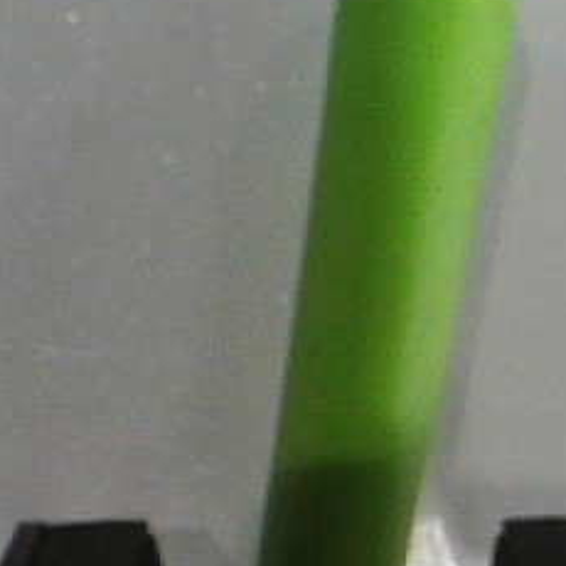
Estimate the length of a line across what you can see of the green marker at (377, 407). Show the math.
Physical size ≈ 1.4 cm
Opposite edges: (284, 394), (435, 416)
Size in the image = √((435 − 284)² + (416 − 394)²) = 153 px
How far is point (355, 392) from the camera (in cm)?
10.8
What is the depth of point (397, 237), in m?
0.104
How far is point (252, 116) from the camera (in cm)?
11.9
